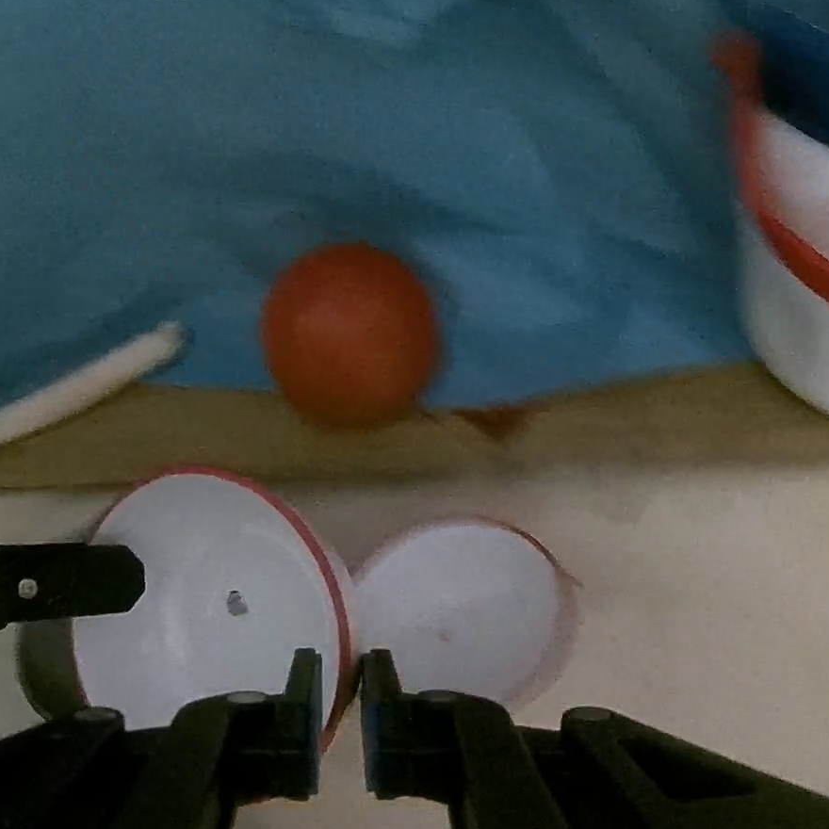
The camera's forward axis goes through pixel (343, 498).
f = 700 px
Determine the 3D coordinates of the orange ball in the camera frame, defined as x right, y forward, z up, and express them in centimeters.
0.3, 24.5, 6.2
